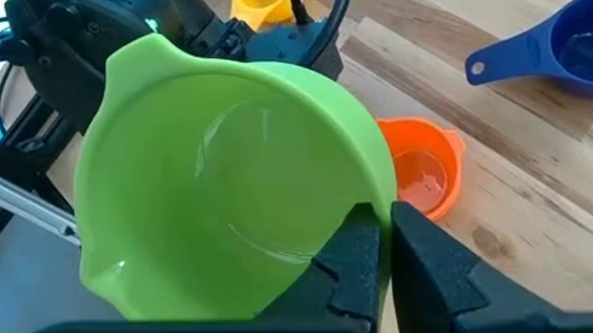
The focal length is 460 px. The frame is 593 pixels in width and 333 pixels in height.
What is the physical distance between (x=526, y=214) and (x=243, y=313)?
29.6 centimetres

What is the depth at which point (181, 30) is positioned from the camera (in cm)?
24.4

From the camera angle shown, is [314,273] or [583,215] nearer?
[314,273]

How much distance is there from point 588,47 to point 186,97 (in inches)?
14.35

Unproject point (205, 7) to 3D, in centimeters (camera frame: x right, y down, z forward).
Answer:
(-5.5, -9.9, 28.8)

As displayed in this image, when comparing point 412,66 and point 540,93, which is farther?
point 412,66

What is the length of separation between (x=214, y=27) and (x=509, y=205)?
0.869ft

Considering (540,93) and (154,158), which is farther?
(540,93)

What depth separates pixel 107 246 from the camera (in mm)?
131

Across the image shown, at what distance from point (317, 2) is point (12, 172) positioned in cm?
39.6

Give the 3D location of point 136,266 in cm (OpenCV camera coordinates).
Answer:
(-4.4, 2.8, 13.6)

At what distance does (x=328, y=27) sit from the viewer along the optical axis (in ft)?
0.895

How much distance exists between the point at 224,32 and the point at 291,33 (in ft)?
0.136

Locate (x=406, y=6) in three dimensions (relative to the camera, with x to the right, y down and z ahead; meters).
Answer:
(0.108, -0.157, 0.438)

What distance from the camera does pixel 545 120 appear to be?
365 mm

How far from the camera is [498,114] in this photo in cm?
38.2

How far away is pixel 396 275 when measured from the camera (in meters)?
0.088

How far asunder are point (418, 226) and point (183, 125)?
7.7cm

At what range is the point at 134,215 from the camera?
137 mm

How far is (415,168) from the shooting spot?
1.288ft

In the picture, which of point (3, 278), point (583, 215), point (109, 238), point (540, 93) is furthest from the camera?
point (3, 278)

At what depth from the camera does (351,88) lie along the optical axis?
445 millimetres

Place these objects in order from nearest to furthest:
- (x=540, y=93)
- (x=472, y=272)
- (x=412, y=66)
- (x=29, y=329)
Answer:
(x=472, y=272), (x=540, y=93), (x=412, y=66), (x=29, y=329)
